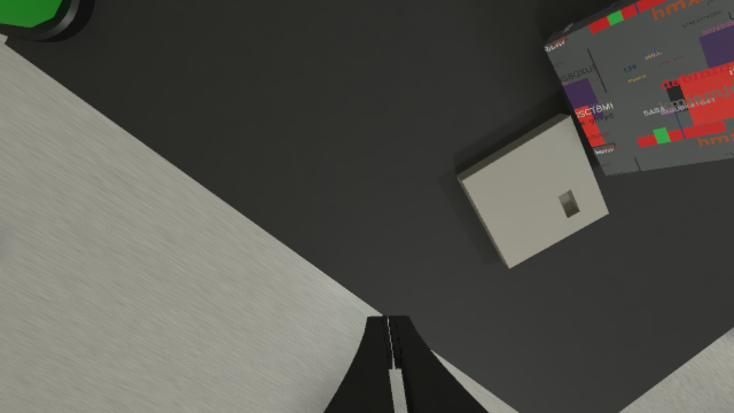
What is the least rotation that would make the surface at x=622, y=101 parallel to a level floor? 51 deg
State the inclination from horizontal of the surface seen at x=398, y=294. 0 deg
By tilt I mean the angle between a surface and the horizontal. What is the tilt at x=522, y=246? 0 deg
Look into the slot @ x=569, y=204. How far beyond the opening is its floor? 1.0 centimetres
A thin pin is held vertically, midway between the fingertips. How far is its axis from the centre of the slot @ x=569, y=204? 20.6 centimetres
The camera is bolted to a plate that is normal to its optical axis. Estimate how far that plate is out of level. 20 deg
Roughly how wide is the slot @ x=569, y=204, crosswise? 1.3 centimetres
